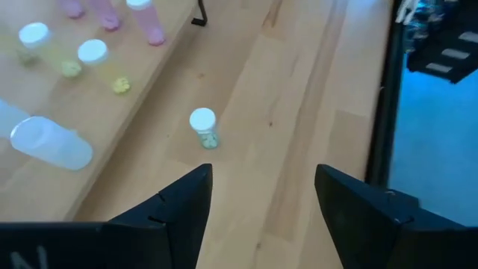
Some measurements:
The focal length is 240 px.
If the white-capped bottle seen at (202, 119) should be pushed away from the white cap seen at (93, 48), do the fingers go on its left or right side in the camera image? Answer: Left
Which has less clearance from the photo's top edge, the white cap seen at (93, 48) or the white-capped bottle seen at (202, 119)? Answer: The white cap
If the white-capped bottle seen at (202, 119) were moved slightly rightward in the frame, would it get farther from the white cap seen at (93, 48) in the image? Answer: Yes
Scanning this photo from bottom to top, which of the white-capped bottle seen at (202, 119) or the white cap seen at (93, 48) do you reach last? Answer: The white cap
